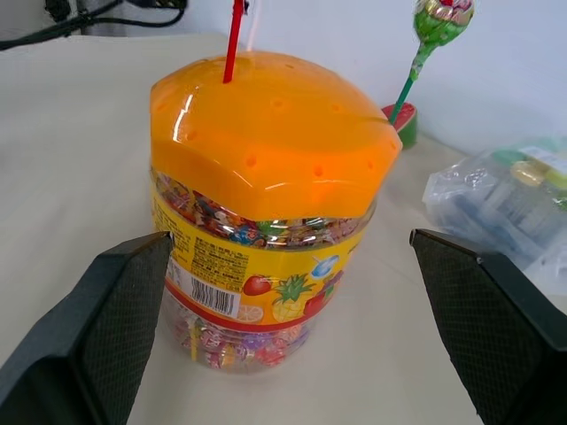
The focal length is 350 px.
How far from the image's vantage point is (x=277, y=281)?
0.605ft

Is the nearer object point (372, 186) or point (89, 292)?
point (89, 292)

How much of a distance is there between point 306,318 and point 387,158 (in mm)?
116

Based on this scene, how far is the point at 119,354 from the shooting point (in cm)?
6.6

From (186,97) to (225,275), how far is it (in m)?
0.089

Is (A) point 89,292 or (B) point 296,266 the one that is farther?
(B) point 296,266

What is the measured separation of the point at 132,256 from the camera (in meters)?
0.075

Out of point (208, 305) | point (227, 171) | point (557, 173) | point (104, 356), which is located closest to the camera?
point (104, 356)

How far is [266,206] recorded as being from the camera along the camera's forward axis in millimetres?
147

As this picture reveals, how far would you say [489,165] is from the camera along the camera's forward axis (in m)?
0.419

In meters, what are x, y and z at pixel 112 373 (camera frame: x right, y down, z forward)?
(-0.030, 0.030, 0.064)

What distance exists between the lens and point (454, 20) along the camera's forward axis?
17.6 cm

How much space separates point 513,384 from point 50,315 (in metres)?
0.083

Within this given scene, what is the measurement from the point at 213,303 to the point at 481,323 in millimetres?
153

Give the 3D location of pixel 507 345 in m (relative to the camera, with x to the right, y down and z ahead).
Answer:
(0.042, 0.025, 0.063)

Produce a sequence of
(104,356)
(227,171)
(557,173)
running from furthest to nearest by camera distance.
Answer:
(557,173) → (227,171) → (104,356)

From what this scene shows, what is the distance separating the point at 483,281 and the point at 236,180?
0.315ft

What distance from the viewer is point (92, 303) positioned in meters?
0.062

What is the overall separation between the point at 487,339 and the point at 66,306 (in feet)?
0.259

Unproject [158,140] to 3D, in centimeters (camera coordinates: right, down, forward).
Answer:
(-5.3, -3.2, 15.8)

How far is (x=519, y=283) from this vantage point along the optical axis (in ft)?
0.220

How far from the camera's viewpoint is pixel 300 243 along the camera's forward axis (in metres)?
0.170

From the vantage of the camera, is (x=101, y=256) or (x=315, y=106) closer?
(x=101, y=256)
